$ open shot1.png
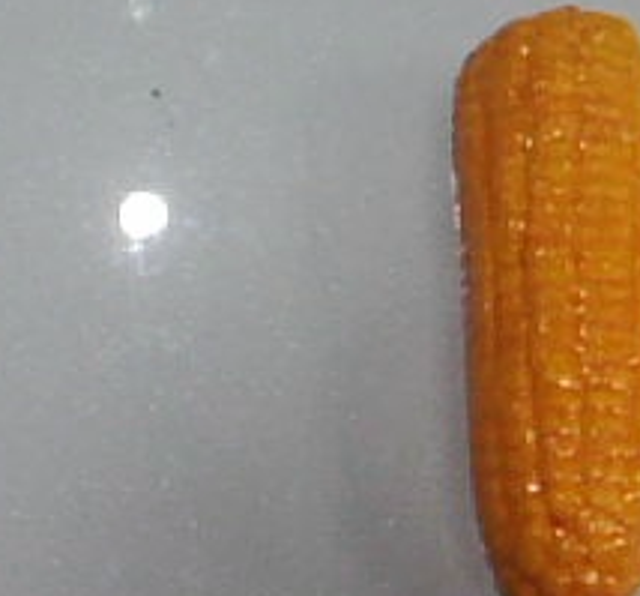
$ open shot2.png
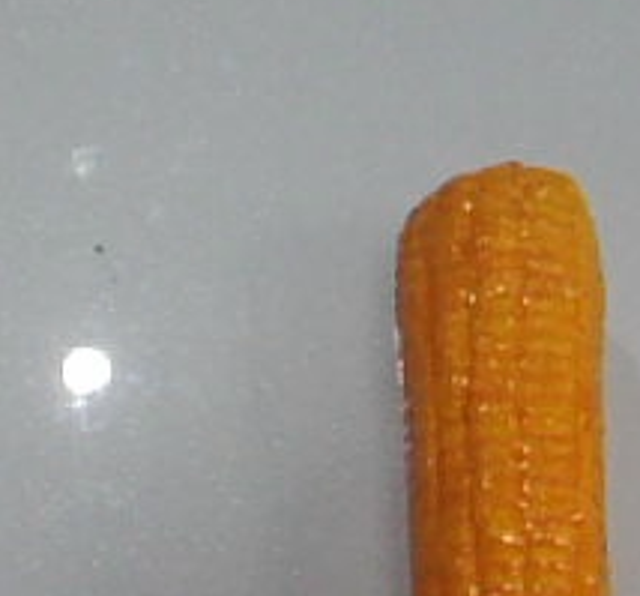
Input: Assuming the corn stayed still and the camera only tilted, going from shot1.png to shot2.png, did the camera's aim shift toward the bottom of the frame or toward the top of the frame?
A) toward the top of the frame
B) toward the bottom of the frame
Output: A) toward the top of the frame
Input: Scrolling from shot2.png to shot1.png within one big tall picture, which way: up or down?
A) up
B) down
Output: B) down
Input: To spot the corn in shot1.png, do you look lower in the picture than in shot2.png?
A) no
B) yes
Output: A) no
